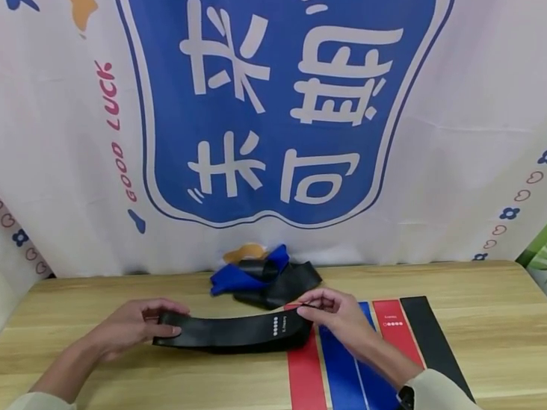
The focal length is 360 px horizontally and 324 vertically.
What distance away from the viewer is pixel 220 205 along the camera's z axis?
0.609 meters

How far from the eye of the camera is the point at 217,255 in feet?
2.275

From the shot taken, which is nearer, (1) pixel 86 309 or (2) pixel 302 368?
(2) pixel 302 368

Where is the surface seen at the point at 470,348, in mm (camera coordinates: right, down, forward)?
(332, 269, 577)

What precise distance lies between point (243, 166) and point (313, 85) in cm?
19.1

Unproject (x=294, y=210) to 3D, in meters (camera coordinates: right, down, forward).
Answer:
(0.037, 0.010, 0.626)

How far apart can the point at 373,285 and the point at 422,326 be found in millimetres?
121

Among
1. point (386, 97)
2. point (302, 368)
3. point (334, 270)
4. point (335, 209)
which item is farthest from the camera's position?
point (334, 270)

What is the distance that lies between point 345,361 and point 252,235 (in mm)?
288

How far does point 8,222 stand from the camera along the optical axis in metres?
0.650

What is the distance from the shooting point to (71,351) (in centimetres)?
45.4

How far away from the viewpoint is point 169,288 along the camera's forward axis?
687 mm

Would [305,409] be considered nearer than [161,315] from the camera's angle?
Yes

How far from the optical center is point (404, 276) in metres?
0.715

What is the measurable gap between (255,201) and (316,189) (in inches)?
4.54

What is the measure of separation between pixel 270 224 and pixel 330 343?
25.4 centimetres

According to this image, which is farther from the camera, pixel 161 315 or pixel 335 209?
pixel 335 209

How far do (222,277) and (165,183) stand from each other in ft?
0.757

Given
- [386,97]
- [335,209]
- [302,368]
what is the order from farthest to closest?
[335,209] > [302,368] > [386,97]

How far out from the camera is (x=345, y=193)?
2.019 ft

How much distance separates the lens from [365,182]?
622 mm

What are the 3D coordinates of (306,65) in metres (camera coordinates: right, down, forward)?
(0.039, -0.178, 0.423)

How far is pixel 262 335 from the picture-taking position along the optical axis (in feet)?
1.784
